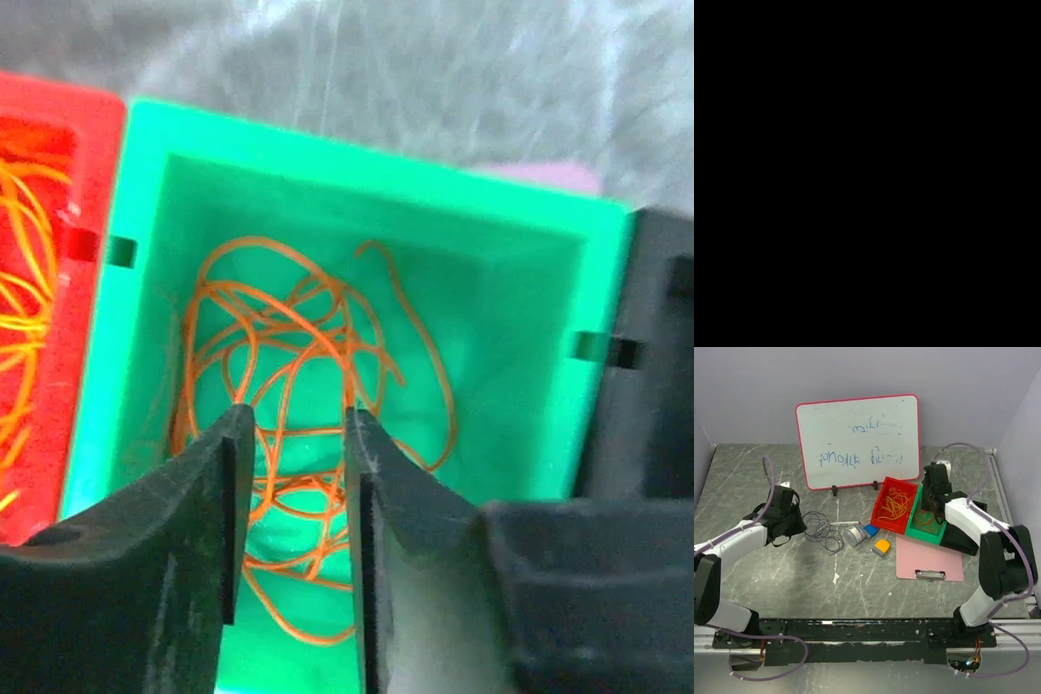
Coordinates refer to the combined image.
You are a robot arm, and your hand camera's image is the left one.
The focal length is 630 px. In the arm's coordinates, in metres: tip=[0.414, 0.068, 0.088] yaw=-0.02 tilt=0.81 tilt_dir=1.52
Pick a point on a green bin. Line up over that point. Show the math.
Green bin: pixel (525, 233)
Where the gripper would land: (302, 384)
Error right in the picture ≈ 0.056 m
Error up in the picture ≈ 0.045 m
Picture right, in the arm's axes = (cos(yaw), sin(yaw)) = (cos(-0.02), sin(-0.02)) = (1.000, -0.020)
Picture up, in the arm's axes = (-sin(yaw), cos(yaw)) = (0.020, 1.000)
Move = error right × picture right + error up × picture up = 0.056 × (1.000, -0.020) + 0.045 × (0.020, 1.000) = (0.057, 0.044) m
Goal = tip + move = (0.414, 0.068) + (0.057, 0.044) = (0.471, 0.112) m
Length of the move = √(0.057² + 0.044²) = 0.072 m
Lined up before the move (within 0.02 m)? 0.072 ≥ 0.02, so no
